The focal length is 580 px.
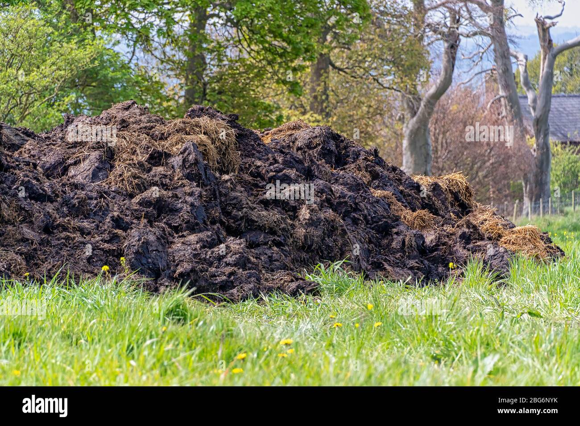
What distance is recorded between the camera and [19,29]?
490 inches

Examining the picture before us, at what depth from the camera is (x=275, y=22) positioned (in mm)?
14430

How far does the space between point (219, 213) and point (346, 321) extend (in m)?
2.22

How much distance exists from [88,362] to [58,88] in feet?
37.9

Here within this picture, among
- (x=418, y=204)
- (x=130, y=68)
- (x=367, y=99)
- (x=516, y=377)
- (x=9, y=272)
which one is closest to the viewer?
(x=516, y=377)

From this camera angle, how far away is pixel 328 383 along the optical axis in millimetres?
2684

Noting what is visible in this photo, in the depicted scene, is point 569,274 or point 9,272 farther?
point 569,274

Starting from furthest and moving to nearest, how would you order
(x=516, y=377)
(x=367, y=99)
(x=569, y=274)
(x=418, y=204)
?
(x=367, y=99), (x=418, y=204), (x=569, y=274), (x=516, y=377)

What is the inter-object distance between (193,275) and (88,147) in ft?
7.32

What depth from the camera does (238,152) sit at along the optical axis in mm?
6586

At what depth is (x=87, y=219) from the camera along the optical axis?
5414 millimetres

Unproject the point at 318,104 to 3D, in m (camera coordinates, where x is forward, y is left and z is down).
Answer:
(17.59, -0.87, -3.28)

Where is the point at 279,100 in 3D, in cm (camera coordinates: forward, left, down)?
(1905, 36, -368)

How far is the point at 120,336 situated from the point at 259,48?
13715 millimetres

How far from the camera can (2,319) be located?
3.34 metres

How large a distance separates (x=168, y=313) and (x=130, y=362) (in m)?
0.87

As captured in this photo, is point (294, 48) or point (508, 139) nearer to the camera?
point (294, 48)

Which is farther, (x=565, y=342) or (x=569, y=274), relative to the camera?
(x=569, y=274)

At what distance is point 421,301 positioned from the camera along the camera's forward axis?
4.20 meters

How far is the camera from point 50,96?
12.6 metres

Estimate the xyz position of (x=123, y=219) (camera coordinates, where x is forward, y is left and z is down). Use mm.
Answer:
(5391, 1548, 60)

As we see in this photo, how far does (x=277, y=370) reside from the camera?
2.91 m
